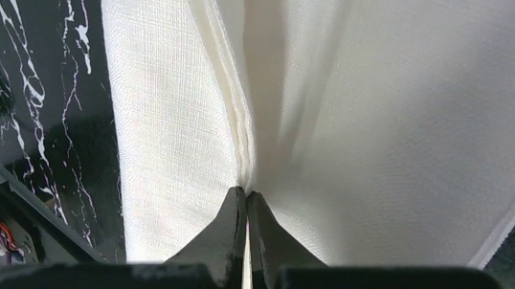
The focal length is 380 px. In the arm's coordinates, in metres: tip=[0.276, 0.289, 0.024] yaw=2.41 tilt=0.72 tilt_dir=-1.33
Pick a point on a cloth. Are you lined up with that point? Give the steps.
Cloth: pixel (348, 68)
Going straight down, the gripper lands at: (266, 183)
Error right in the image ≈ 0.032 m
Error up in the image ≈ 0.056 m
Image right, in the arm's axes = (cos(yaw), sin(yaw)) = (cos(2.41), sin(2.41)) = (-0.744, 0.668)
Image up, in the arm's axes = (-sin(yaw), cos(yaw)) = (-0.668, -0.744)
Move = error right * image right + error up * image up = 0.032 * (-0.744, 0.668) + 0.056 * (-0.668, -0.744) = (-0.061, -0.020) m
Target = tip + move = (0.276, 0.289) + (-0.061, -0.020) = (0.215, 0.269) m
Length of the move = sqrt((-0.061)^2 + (-0.020)^2) = 0.064 m
Lined up (within 0.02 m)? 0.064 >= 0.02, so no
